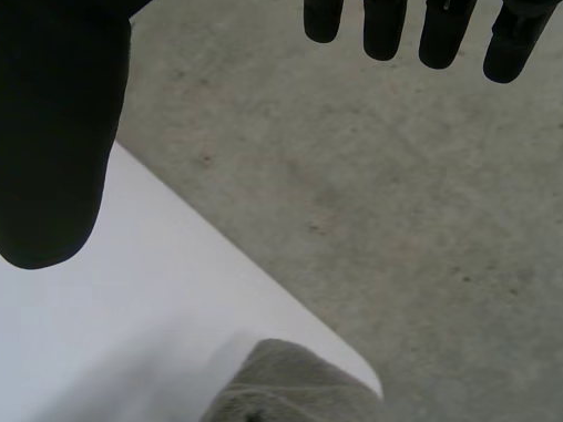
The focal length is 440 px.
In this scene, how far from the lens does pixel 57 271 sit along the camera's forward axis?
37.4 centimetres

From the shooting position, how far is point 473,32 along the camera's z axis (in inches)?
23.90

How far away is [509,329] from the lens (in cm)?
66.7

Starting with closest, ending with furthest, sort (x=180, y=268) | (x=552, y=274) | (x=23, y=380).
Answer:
(x=23, y=380) < (x=180, y=268) < (x=552, y=274)

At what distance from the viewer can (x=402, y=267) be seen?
67.9 centimetres

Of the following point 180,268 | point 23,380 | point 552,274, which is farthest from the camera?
point 552,274

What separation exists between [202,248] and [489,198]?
429mm

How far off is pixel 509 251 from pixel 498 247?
0.018 metres

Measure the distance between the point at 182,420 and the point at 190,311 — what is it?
0.462ft

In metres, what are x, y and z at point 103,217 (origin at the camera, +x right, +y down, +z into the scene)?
(-0.198, 0.008, 0.496)

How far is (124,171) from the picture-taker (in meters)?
0.644

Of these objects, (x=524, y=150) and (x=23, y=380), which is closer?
(x=23, y=380)

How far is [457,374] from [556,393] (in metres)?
0.159

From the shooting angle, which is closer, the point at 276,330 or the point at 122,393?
the point at 122,393

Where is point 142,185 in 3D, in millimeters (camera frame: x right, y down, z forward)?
(-203, -37, 649)

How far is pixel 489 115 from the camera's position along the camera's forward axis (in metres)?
0.622

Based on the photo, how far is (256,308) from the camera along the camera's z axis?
1.907 feet

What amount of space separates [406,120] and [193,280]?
38.1cm

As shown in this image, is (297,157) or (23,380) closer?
(23,380)

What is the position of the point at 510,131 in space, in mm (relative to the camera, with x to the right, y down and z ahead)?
(334, -116, 621)

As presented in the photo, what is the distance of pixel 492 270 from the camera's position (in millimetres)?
657

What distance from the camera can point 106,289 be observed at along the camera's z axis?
0.401 metres

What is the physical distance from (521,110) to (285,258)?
0.417 meters
